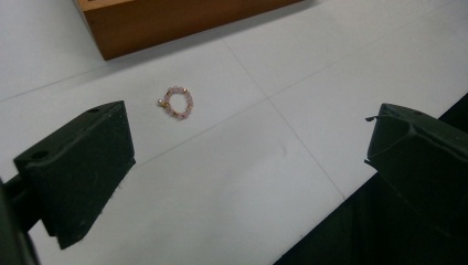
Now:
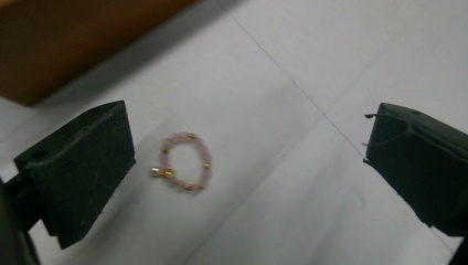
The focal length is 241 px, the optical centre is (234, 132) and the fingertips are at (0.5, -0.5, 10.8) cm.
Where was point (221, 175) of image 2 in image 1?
[196, 114]
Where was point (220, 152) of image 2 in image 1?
[198, 102]
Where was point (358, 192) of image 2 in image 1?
[281, 144]
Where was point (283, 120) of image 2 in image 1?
[241, 95]
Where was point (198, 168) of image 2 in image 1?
[184, 107]
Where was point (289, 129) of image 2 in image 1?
[244, 100]
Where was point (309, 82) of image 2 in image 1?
[262, 79]
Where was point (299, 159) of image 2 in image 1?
[246, 117]
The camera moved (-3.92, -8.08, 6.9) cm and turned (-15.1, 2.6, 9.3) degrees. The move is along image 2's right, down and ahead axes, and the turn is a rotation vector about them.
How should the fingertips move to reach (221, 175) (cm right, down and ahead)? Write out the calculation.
Same point in image 1: (196, 114)
Lens distortion: small
With the camera's turn undone = (196, 114) rotated by (15.1, -2.6, -9.3) degrees = (174, 55)
Disparity in y = 55 - 175 = -120 px
Pixels from centre = 55 - 132 = -77 px
Depth = (focal length · move down - pixels from centre · move ahead) / disparity = (241 · (-8.08) - (-77) · 6.9) / (-120) = (-1947.28 - (-531.3)) / (-120) = -1415.98 / (-120) = 11.8 cm
Right of the camera = (x - centre x) · depth / focal length = (221 - 234) · 11.8 / 241 = -0.6 cm
Down from the camera = (y - centre y) · depth / focal length = (175 - 132) · 11.8 / 241 = 2.1 cm
From the fingertips = (right, down, depth) - fingertips = (-0.6, 2.1, 11.8) - (0.5, -0.5, 10.8) = (-1.1, 2.6, 1.0) cm
Would closing now pinch that exact spot? no
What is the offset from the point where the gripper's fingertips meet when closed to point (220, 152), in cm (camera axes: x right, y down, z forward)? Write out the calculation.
Same point in image 1: (198, 102)
Lens distortion: small
With the camera's turn undone = (198, 102) rotated by (15.1, -2.6, -9.3) degrees = (174, 41)
Disparity in y = 41 - 152 = -111 px
Pixels from centre = 41 - 132 = -91 px
Depth = (focal length · move down - pixels from centre · move ahead) / disparity = (241 · (-8.08) - (-91) · 6.9) / (-111) = (-1947.28 - (-627.9)) / (-111) = -1319.38 / (-111) = 11.9 cm
Right of the camera = (x - centre x) · depth / focal length = (220 - 234) · 11.9 / 241 = -0.7 cm
Down from the camera = (y - centre y) · depth / focal length = (152 - 132) · 11.9 / 241 = 1.0 cm
From the fingertips = (right, down, depth) - fingertips = (-0.7, 1.0, 11.9) - (0.5, -0.5, 10.8) = (-1.2, 1.5, 1.1) cm
Would closing now pinch that exact spot? maybe
